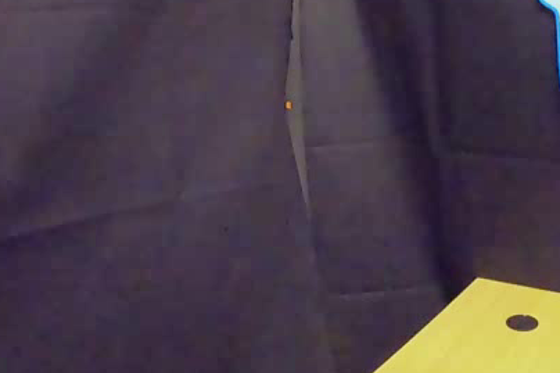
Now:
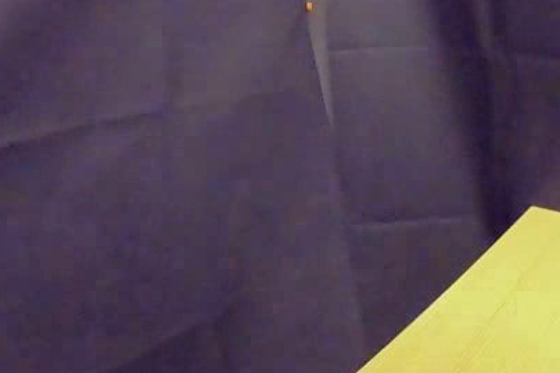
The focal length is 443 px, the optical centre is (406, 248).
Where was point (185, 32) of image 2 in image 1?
[188, 134]
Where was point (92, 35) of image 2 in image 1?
[113, 134]
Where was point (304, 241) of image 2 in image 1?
[287, 309]
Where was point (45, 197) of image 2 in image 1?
[77, 268]
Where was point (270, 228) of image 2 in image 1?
[260, 298]
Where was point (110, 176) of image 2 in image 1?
[130, 254]
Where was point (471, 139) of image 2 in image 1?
[424, 222]
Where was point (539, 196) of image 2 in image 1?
[481, 270]
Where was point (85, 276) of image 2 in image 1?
[109, 334]
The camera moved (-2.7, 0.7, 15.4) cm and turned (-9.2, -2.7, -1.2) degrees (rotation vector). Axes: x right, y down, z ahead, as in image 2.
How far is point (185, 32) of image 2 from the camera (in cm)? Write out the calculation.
Match in image 1: (188, 134)
Lens distortion: too large to triangulate
Depth by eye ≈ 50.9 cm
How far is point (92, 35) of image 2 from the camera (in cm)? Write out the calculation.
Match in image 1: (113, 134)
Lens distortion: too large to triangulate
Depth by eye ≈ 41.1 cm
